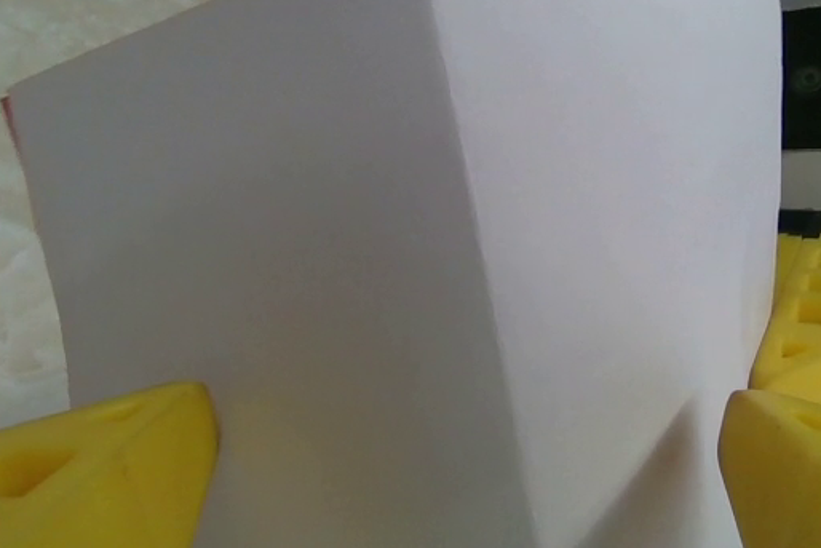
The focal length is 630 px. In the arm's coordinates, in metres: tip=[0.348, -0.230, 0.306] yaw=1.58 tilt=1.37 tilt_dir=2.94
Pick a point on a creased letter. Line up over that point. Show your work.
Creased letter: pixel (444, 202)
Spot straight below the gripper: (469, 418)
Offset right in the picture ≈ -0.028 m
Offset up in the picture ≈ 0.009 m
Picture right, in the arm's axes = (cos(yaw), sin(yaw)) = (cos(1.58), sin(1.58)) = (-0.009, 1.000)
Picture up, in the arm's axes = (-sin(yaw), cos(yaw)) = (-1.000, -0.009)
Move = offset right · picture right + offset up · picture up = -0.028 · (-0.009, 1.000) + 0.009 · (-1.000, -0.009) = (-0.009, -0.028) m
Target = tip + move = (0.348, -0.230) + (-0.009, -0.028) = (0.339, -0.258) m
Length of the move = √((-0.009)² + (-0.028)²) = 0.029 m
Lined up before the move (within 0.02 m)? 0.029 ≥ 0.02, so no
